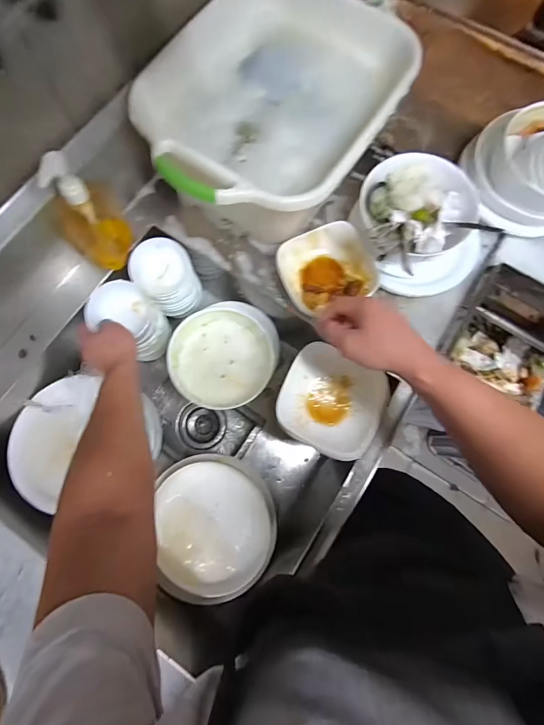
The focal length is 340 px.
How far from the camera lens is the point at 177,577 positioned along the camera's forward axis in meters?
0.632

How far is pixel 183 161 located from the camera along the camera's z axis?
45.0cm

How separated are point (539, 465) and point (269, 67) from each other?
0.697m

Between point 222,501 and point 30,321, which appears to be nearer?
point 30,321

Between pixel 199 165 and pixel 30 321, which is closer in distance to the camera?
pixel 199 165

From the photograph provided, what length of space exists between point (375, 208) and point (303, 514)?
2.023 ft

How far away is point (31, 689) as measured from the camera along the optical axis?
8.50 inches

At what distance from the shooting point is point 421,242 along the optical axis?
1.872 ft

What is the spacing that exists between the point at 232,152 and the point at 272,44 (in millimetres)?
212

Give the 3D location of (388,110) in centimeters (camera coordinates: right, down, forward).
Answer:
(17.0, -37.3, 49.3)

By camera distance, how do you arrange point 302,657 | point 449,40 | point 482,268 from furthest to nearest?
1. point 449,40
2. point 482,268
3. point 302,657

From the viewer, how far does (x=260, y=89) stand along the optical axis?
56.9 cm

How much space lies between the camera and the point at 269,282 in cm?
63.5

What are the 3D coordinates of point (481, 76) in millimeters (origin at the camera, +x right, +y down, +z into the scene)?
(447, -618, 727)

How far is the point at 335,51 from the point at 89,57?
39.3 centimetres

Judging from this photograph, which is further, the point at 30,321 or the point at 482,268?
the point at 482,268

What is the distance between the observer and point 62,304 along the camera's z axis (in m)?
0.590

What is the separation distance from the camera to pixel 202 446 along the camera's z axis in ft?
2.717

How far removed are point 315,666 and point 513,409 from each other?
0.293 m

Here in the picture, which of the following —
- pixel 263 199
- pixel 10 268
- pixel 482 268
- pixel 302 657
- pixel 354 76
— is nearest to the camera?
pixel 302 657

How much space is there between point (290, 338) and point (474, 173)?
458 mm

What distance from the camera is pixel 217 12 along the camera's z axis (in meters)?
0.522

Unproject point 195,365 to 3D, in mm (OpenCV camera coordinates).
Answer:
(-151, 4, 653)
